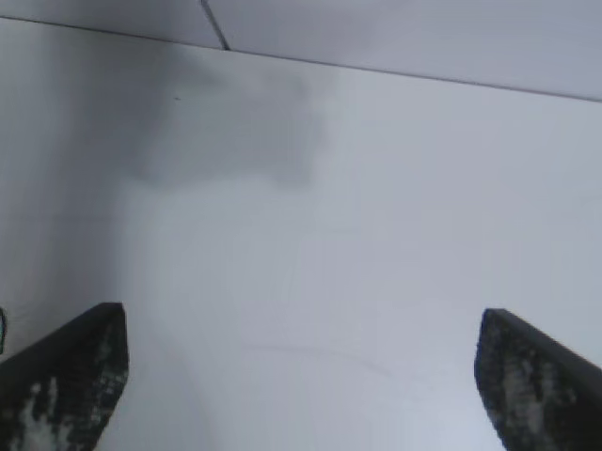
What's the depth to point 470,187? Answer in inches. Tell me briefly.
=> Maybe 11.2in.
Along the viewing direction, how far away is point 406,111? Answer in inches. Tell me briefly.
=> Somewhere near 11.3in.
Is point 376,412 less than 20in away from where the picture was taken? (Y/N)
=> Y.
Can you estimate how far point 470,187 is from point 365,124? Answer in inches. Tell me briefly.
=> 2.8in or so.
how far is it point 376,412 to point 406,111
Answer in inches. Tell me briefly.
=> Estimated: 6.9in.
